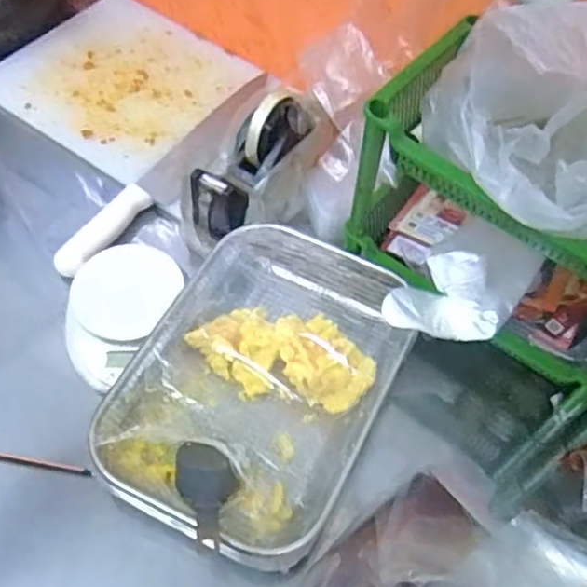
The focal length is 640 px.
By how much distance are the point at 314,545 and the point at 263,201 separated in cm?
35.4

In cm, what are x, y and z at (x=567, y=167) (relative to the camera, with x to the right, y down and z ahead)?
(20.6, -9.5, 47.8)

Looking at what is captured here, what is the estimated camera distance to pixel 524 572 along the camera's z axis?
46.3cm

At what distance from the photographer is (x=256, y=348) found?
60.4 centimetres

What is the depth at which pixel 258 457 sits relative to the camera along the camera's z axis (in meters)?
0.515

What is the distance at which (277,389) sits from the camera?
0.608 meters

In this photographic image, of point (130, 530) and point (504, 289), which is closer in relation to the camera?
point (130, 530)

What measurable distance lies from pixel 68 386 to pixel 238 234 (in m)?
0.217

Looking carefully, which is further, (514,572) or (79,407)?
(79,407)

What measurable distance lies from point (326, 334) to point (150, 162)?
12.50 inches

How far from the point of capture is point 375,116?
1.710ft

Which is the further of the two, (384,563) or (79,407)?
(79,407)

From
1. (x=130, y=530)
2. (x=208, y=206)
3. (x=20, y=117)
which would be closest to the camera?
(x=130, y=530)

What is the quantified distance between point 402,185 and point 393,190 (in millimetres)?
11

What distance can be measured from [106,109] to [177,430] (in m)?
0.463

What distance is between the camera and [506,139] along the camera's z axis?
0.433 metres

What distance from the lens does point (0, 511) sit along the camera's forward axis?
0.549 m

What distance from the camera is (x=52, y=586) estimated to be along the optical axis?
20.31 inches

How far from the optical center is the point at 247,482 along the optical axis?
1.669 feet

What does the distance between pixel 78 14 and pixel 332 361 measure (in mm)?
626

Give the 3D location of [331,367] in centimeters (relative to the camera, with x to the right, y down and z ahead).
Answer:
(3.5, 6.8, 57.6)

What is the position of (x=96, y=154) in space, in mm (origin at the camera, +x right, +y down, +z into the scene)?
(-231, -162, 778)

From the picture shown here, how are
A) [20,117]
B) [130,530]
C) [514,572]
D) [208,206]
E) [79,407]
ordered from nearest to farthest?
[514,572] → [130,530] → [79,407] → [208,206] → [20,117]
